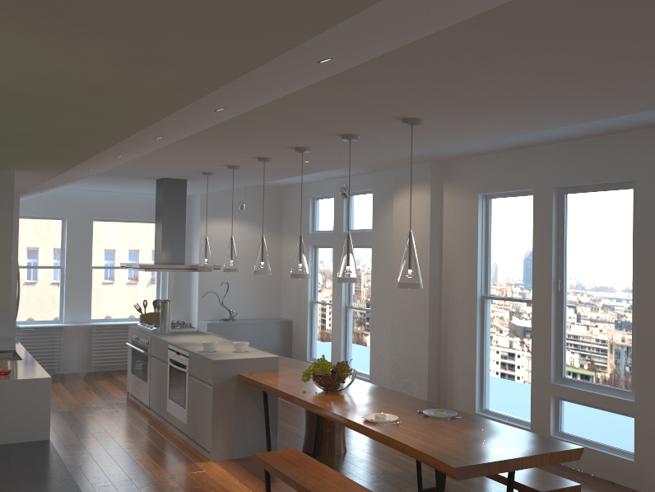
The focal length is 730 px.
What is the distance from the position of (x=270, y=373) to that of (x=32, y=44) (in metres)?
4.57

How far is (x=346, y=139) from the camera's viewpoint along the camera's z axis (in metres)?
4.90

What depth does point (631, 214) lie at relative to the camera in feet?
18.5

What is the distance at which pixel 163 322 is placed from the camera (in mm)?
7740

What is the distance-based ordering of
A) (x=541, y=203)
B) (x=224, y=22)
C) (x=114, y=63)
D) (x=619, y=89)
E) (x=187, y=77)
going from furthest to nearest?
(x=541, y=203)
(x=619, y=89)
(x=187, y=77)
(x=114, y=63)
(x=224, y=22)

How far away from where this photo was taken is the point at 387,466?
19.7ft

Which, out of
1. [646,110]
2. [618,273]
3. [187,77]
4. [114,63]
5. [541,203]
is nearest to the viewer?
[114,63]

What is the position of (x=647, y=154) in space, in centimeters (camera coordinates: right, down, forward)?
(240, -68, 544)

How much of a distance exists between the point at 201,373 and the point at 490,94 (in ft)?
12.5

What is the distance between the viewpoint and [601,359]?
5.89 m

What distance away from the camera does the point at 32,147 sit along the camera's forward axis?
3925 millimetres

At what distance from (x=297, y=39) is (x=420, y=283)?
260 cm

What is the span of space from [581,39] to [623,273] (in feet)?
11.5

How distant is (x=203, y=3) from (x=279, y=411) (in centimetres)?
680

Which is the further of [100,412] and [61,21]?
[100,412]

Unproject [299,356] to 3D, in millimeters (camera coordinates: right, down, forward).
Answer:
(-408, 1583, 10515)

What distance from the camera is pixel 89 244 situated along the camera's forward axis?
10.3 metres

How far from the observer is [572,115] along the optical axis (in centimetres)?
406

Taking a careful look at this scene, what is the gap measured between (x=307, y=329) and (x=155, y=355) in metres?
3.11

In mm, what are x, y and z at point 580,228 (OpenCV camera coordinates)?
(2119, -145, 6093)

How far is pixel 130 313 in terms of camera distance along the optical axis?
35.0ft

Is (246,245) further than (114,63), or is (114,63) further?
(246,245)

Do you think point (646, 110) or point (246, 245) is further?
point (246, 245)
